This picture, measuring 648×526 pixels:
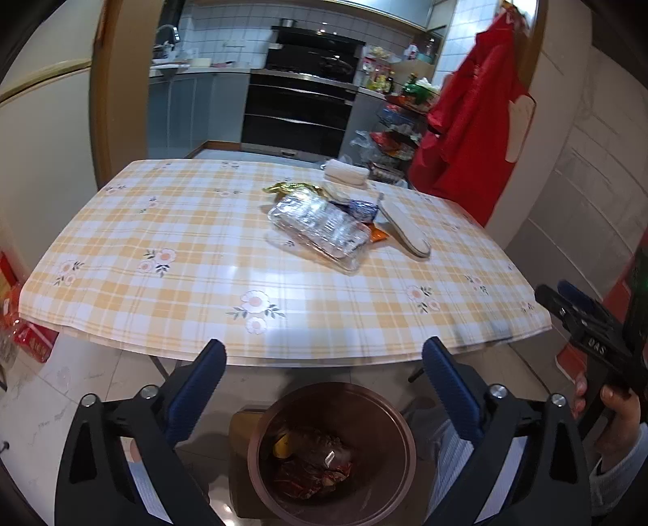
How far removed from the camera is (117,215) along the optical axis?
37.9cm

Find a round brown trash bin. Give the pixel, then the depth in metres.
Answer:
(332, 413), 0.430 metres

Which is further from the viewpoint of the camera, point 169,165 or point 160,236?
point 169,165

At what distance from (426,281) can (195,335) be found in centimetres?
40.2

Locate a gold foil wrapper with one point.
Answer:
(292, 187)

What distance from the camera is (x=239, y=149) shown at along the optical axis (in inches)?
78.54

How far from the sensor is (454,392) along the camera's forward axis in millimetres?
76

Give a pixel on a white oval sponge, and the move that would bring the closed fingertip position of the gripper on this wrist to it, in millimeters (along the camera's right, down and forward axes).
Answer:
[405, 228], offset (176, -121, 373)

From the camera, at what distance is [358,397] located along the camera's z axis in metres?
0.379

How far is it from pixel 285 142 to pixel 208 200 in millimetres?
1820

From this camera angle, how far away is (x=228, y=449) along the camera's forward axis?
526 millimetres

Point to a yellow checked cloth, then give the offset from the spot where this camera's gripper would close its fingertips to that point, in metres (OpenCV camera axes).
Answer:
[162, 250], offset (-0.262, -0.065, 0.218)

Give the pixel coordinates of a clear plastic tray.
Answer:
(320, 226)

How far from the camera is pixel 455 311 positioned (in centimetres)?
40.8

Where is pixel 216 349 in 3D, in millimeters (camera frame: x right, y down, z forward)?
(-47, 36, 100)

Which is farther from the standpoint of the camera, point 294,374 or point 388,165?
point 388,165

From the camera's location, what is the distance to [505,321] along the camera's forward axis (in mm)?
418

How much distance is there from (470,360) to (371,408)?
81.2 centimetres

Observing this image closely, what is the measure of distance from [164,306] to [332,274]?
0.849 ft

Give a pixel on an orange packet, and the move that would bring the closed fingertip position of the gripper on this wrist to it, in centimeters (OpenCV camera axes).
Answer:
(379, 234), offset (11.8, -10.6, 37.2)

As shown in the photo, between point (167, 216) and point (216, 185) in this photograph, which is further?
point (216, 185)

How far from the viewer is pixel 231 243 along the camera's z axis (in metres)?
0.400

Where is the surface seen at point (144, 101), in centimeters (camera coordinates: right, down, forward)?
(-82.0, -77.4, 72.5)
